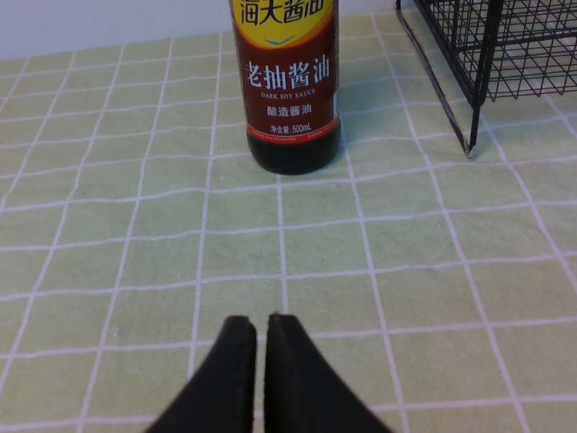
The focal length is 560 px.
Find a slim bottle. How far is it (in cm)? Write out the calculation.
Position in the image: (290, 80)
Opposite edges: (240, 80), (339, 79)
Size in the image = sqrt((339 - 240)**2 + (80 - 79)**2) = 99 px
True size ~ 5.8 cm
Depth = focal length * true size / size in the image = 560 * 5.8 / 99 = 32.8 cm
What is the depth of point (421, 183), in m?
0.35
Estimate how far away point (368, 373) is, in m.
0.26
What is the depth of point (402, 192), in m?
0.35
